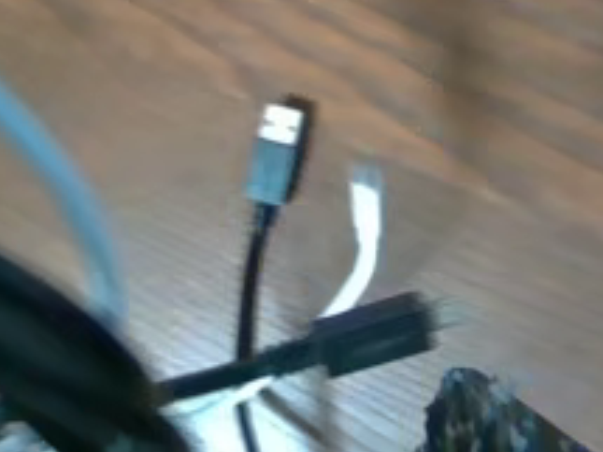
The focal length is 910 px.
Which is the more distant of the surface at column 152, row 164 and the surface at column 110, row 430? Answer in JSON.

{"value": "surface at column 152, row 164"}

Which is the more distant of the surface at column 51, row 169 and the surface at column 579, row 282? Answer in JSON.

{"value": "surface at column 51, row 169"}

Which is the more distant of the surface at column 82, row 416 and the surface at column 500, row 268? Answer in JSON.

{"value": "surface at column 500, row 268"}

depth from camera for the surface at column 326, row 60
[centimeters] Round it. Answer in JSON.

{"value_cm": 32}

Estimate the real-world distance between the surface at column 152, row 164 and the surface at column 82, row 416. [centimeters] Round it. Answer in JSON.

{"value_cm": 23}

